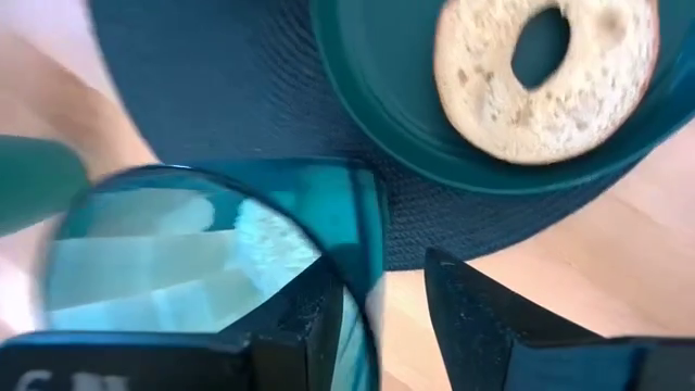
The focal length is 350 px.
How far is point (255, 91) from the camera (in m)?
0.226
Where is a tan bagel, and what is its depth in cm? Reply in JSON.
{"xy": [536, 126], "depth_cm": 17.6}
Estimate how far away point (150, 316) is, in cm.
10.9
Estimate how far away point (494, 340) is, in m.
0.063
